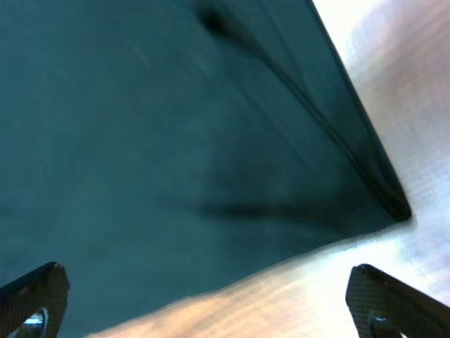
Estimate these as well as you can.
<question>distance left right from fingers to the garment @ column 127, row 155?</question>
<answer>Left: 2.1 inches.</answer>
<question>How far must I push the gripper forward so the fingertips line up with the garment?</question>
<answer>About 4.5 inches.</answer>
